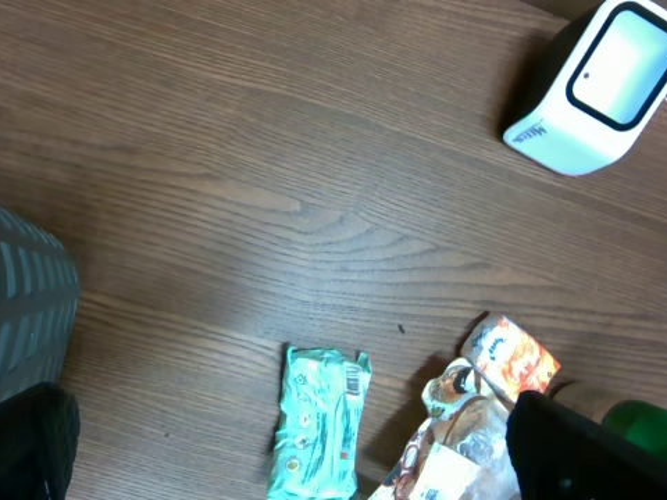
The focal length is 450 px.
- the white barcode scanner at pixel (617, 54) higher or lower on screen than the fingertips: higher
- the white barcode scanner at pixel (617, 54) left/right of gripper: right
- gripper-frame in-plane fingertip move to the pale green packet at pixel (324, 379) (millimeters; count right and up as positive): (30, -184)
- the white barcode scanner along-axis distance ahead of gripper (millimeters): 321
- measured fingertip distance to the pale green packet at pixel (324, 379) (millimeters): 284
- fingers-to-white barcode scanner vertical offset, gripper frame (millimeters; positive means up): 56
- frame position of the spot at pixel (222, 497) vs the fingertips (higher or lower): lower
